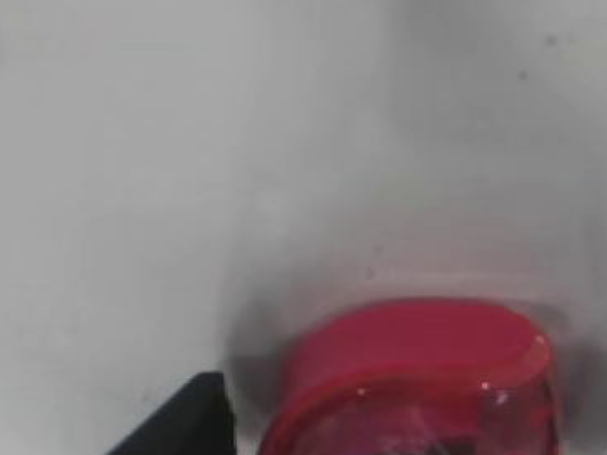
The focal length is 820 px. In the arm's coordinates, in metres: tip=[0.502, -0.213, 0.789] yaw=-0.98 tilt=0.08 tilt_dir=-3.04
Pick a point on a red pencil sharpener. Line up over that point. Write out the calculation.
Red pencil sharpener: pixel (411, 454)
Spot straight below the gripper: (418, 393)
Gap right in the picture ≈ -0.001 m
Gap up in the picture ≈ 0.003 m
Picture right, in the arm's axes = (cos(yaw), sin(yaw)) = (cos(-0.98), sin(-0.98)) = (0.557, -0.830)
Picture up, in the arm's axes = (-sin(yaw), cos(yaw)) = (0.830, 0.557)
Move = gap right × picture right + gap up × picture up = -0.001 × (0.557, -0.830) + 0.003 × (0.830, 0.557) = (0.002, 0.003) m
Goal = tip + move = (0.502, -0.213) + (0.002, 0.003) = (0.504, -0.210) m
Distance to move = √(0.002² + 0.003²) = 0.004 m
Already lined up (within 0.02 m)? 0.004 < 0.02, so yes
